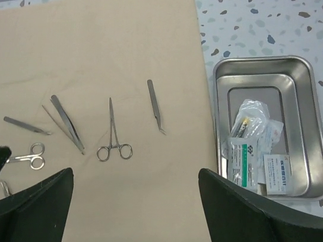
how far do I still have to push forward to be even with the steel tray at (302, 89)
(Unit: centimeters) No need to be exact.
25 cm more.
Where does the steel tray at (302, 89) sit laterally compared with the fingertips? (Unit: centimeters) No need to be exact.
For the steel tray at (302, 89): 28 cm to the right.
